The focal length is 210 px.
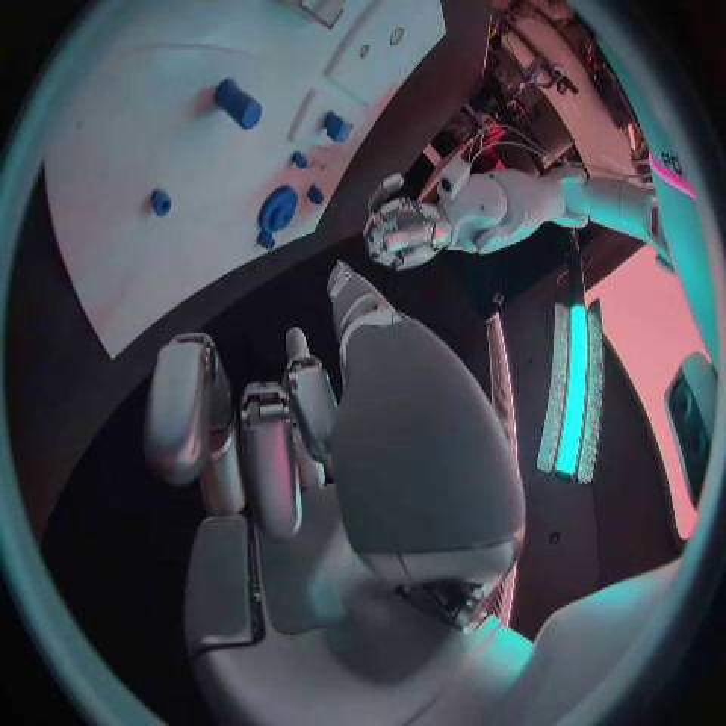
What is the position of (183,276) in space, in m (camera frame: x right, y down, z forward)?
(-0.198, -0.079, 0.175)

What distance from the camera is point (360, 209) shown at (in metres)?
0.55

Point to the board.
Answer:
[150,123]

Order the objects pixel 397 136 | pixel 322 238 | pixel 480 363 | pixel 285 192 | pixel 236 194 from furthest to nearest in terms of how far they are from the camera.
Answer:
1. pixel 480 363
2. pixel 322 238
3. pixel 397 136
4. pixel 285 192
5. pixel 236 194

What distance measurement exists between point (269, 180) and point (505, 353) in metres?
2.48

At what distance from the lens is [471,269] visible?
232.8 cm

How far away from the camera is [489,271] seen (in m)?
2.27

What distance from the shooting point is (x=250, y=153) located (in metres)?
0.14

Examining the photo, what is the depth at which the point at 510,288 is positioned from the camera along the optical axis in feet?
7.32

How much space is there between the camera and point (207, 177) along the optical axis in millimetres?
118

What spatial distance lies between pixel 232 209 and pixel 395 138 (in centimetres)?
36.1

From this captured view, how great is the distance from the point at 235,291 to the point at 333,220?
10.77 inches

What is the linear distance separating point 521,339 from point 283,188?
8.277 feet

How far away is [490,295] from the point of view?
2401 millimetres

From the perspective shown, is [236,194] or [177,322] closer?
[236,194]

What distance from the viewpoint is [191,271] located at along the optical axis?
18.3 centimetres

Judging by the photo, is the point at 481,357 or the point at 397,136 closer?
the point at 397,136

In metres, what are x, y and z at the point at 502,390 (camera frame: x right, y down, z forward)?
(1.426, 0.227, 1.704)
